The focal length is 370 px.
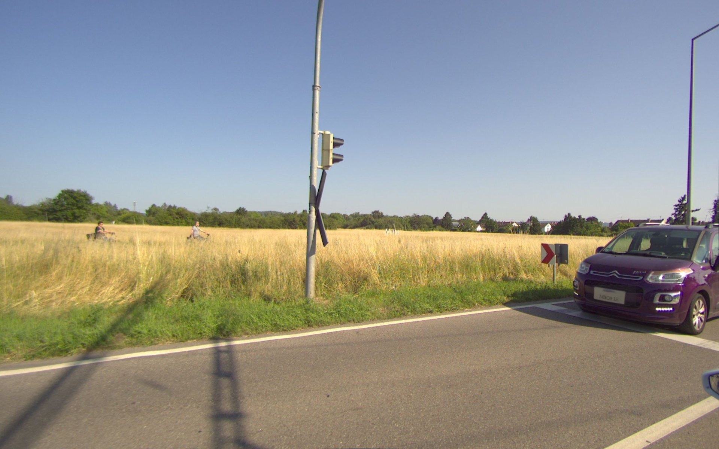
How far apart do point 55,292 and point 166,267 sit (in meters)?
1.73

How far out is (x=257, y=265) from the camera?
752 cm

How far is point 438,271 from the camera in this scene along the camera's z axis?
368 inches

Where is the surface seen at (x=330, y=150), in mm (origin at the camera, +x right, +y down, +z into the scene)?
(-563, -1315, 6548)

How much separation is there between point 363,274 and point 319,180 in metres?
2.60

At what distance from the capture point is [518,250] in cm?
1107

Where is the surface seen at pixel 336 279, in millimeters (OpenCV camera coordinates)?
(-538, 1056, 7787)

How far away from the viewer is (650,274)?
19.6ft

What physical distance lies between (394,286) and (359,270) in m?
0.87

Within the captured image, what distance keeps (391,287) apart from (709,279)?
206 inches

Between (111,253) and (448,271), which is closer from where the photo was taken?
(111,253)

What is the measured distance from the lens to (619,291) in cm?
632

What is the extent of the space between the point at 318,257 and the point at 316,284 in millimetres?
754

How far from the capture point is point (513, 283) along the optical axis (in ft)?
26.9

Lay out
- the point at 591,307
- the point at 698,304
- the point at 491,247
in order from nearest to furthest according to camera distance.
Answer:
the point at 698,304 < the point at 591,307 < the point at 491,247

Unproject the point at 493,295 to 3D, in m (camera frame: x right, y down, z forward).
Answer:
(2.62, 1.31, 7.39)

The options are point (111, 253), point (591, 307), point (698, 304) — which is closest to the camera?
point (698, 304)

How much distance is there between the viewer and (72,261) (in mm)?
6313

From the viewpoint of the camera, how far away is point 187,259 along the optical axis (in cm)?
827

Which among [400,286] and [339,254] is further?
[339,254]

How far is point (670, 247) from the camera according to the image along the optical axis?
7571mm

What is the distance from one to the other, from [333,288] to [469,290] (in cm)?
278

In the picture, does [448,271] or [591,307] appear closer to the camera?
[591,307]
